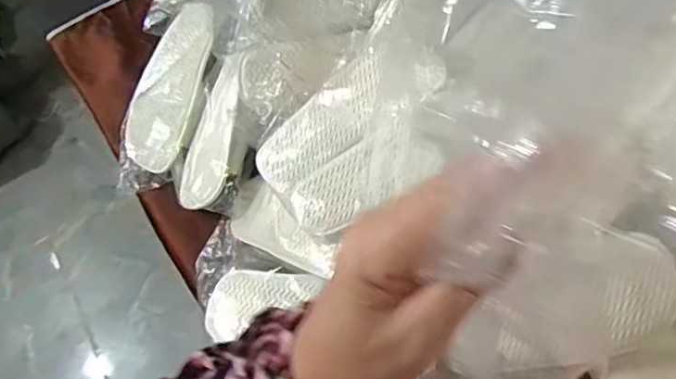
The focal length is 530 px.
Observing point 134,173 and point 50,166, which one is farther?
point 50,166

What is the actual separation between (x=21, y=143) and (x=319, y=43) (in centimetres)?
153.0

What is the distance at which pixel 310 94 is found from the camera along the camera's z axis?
2.032 ft

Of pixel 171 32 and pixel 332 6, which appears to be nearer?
pixel 332 6

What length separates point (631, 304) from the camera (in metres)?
0.465

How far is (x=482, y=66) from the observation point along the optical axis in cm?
64.4

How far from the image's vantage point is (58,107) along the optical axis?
5.748ft

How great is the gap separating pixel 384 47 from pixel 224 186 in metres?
0.254

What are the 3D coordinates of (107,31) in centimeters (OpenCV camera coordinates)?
(-35.2, -24.3, 85.8)

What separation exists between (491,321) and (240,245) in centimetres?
32.5

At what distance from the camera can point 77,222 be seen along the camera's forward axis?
1674 millimetres

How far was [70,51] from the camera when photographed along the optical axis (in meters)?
0.827

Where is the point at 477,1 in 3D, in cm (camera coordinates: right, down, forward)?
(16.6, -22.5, 61.7)

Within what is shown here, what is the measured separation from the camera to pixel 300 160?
1.960ft

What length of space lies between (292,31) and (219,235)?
10.47 inches

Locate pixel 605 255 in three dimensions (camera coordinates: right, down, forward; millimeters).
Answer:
(250, 62, 478)

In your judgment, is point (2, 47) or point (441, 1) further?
point (2, 47)

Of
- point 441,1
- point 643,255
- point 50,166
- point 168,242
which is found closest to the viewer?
point 643,255

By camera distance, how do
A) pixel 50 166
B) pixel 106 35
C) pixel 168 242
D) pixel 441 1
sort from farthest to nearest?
1. pixel 50 166
2. pixel 106 35
3. pixel 168 242
4. pixel 441 1

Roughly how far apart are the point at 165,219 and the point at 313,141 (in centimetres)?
25.8

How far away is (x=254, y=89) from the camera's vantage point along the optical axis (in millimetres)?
631

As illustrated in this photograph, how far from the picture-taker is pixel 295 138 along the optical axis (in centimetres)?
60.4

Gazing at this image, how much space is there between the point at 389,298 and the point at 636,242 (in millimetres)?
373
